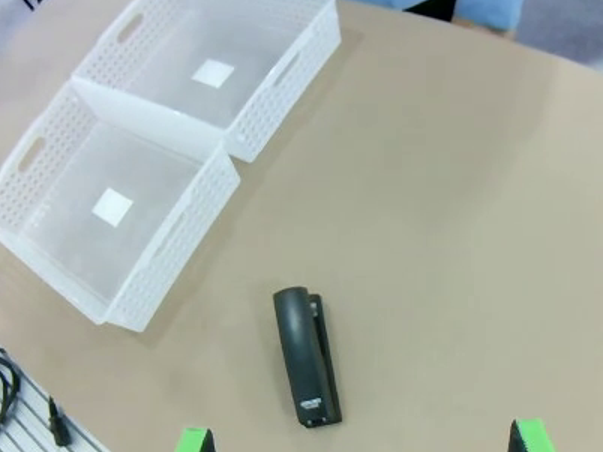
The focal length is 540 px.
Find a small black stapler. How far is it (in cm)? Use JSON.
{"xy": [305, 355], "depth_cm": 44.0}
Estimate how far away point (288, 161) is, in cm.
56.5
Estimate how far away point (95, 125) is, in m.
0.652
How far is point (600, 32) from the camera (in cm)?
164.1
